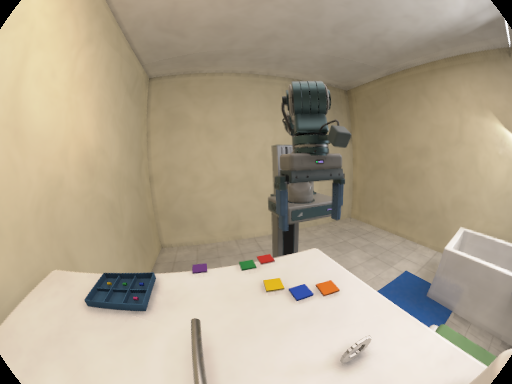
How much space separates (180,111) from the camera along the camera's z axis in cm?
226.4

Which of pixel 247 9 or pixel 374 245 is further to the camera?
pixel 374 245

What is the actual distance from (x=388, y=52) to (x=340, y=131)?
100.72 inches

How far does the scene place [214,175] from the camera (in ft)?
8.36

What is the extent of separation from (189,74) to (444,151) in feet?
12.11

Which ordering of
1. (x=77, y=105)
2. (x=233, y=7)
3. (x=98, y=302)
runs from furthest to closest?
(x=233, y=7)
(x=77, y=105)
(x=98, y=302)

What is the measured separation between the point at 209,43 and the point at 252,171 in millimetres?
1850

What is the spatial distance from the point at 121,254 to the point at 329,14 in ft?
9.30

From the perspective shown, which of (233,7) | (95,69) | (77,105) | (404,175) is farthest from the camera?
(404,175)

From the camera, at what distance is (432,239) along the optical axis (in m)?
1.64

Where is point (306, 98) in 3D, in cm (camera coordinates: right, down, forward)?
(8.3, -15.4, 26.6)

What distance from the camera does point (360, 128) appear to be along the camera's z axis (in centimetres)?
286.8

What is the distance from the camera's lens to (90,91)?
75.0cm

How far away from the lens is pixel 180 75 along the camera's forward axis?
2159 mm

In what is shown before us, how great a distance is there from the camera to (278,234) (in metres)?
1.17

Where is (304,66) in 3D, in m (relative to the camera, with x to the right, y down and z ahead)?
(0.711, -1.839, 2.176)

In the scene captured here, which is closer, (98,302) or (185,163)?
(98,302)

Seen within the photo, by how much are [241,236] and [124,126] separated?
222.0cm

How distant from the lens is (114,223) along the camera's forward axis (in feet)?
3.85

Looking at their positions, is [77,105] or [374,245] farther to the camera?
[374,245]

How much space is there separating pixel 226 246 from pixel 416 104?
349.4cm

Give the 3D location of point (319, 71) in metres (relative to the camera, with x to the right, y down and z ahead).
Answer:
(0.987, -1.874, 2.296)

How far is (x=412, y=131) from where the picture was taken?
1.84 metres
